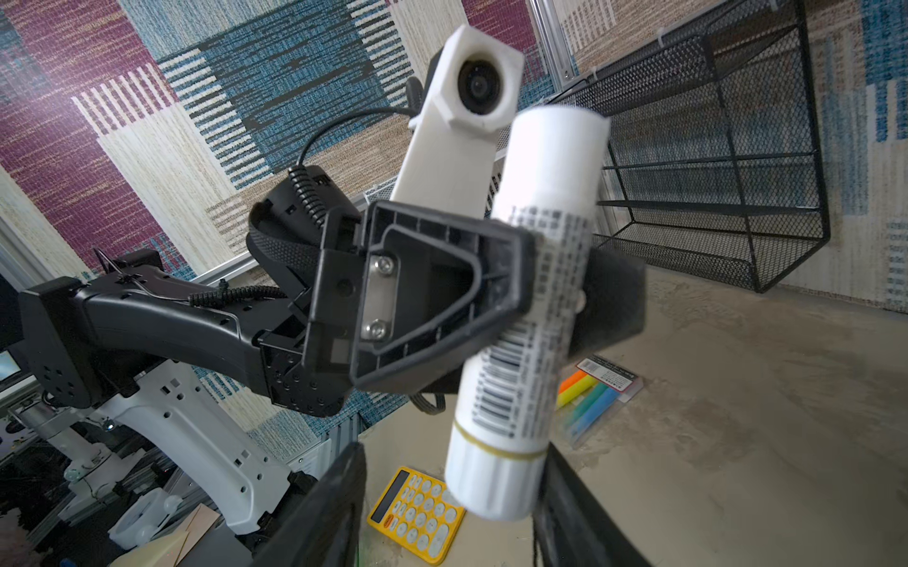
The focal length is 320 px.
What about the white cylindrical plastic glue stick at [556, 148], within 14 centimeters of the jaw tips? -> Yes.
